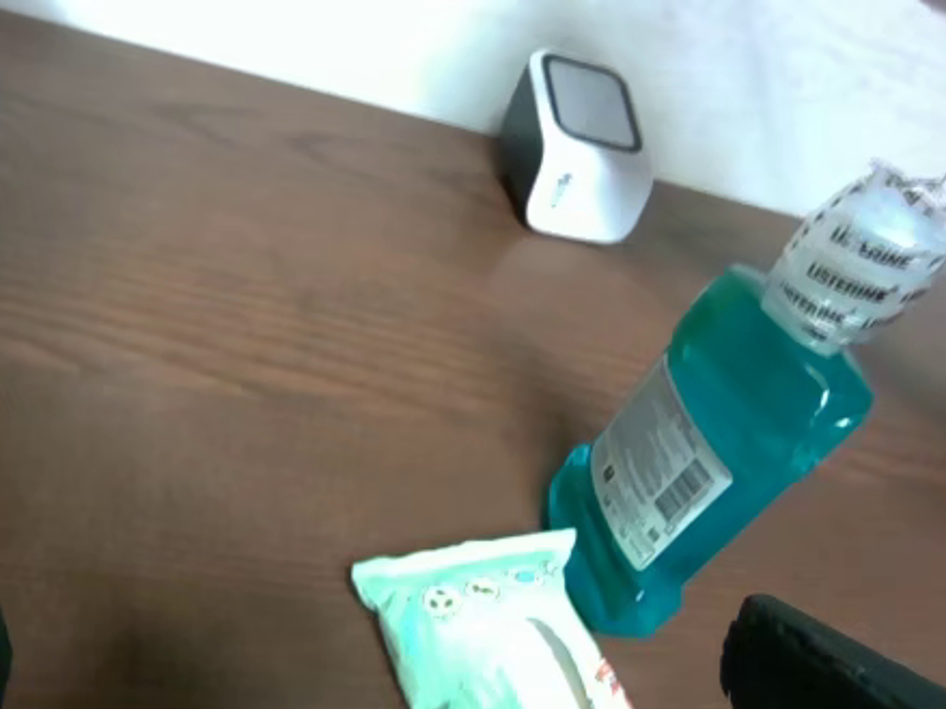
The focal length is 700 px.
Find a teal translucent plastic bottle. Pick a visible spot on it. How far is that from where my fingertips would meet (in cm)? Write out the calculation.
Where the fingertips would meet: pixel (377, 637), depth ≈ 9.5 cm
Teal translucent plastic bottle: pixel (750, 399), depth ≈ 21.0 cm
Ahead = object depth - fingertip depth = 21.0 - 9.5 = 11.5 cm
Right of the fingertips ≈ 11.1 cm
Down from the fingertips ≈ -3.1 cm
Distance = √(ahead² + right² + down²) = √(11.5² + 11.1² + (-3.1)²) = 16.3 cm
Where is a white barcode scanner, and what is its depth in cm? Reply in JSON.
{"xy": [574, 154], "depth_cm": 45.6}
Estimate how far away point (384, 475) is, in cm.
29.6
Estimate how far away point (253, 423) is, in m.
0.294
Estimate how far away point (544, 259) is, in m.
0.469
